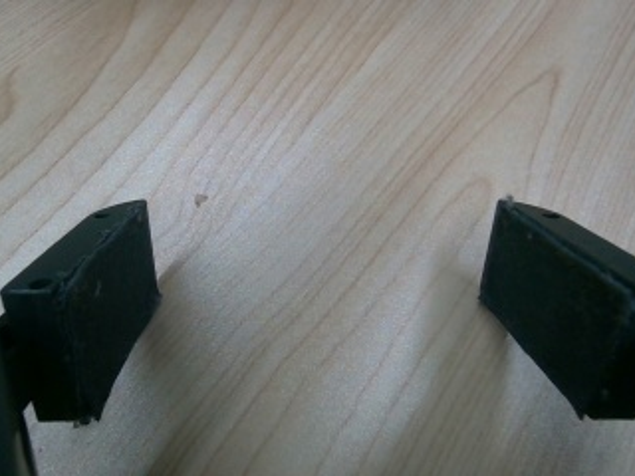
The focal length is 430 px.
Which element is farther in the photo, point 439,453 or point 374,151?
point 374,151

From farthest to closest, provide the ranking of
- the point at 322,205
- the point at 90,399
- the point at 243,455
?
the point at 322,205 > the point at 243,455 > the point at 90,399

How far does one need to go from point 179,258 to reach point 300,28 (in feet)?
0.292

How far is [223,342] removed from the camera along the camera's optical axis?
98 mm

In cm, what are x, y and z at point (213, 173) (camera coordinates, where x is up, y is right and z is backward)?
(1.8, -2.9, -11.6)

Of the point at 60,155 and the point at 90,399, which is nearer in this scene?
the point at 90,399

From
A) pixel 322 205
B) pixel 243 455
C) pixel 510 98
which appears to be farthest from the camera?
pixel 510 98

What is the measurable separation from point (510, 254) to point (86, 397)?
8.1 centimetres

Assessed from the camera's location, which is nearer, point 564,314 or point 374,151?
point 564,314

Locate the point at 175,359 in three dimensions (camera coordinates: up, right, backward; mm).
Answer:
(-28, -32, -95)

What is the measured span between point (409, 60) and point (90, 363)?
0.411ft

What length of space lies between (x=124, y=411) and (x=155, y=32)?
11.7 centimetres

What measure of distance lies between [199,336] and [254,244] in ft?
0.086

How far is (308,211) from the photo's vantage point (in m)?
0.114

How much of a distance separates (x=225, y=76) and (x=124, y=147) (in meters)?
0.039

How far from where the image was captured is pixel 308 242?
110 mm

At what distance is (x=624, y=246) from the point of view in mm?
115

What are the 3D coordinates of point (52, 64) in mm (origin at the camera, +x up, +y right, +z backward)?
(55, -84, -130)

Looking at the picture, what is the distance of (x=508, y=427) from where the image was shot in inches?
3.72

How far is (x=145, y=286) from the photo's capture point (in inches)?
3.43

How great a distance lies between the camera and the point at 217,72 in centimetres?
13.2

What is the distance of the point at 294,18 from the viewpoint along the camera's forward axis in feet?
0.476

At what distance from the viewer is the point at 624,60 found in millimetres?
145
